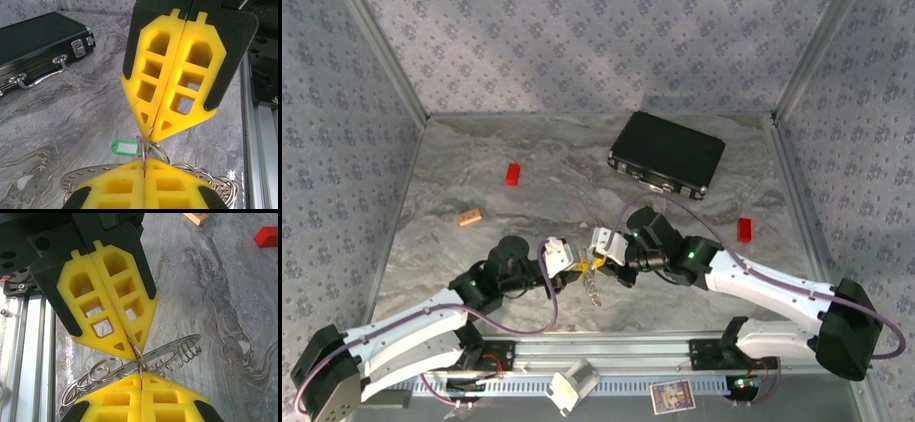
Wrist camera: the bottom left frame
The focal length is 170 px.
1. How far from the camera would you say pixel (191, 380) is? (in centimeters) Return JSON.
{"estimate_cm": 24.4}
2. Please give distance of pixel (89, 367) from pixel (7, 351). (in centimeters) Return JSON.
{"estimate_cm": 12.8}
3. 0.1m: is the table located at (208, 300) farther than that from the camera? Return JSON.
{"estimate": true}
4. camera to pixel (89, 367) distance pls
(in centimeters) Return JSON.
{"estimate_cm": 24.8}
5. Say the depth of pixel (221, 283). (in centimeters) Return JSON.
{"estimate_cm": 32.2}
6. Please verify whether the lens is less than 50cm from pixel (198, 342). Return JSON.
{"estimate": true}
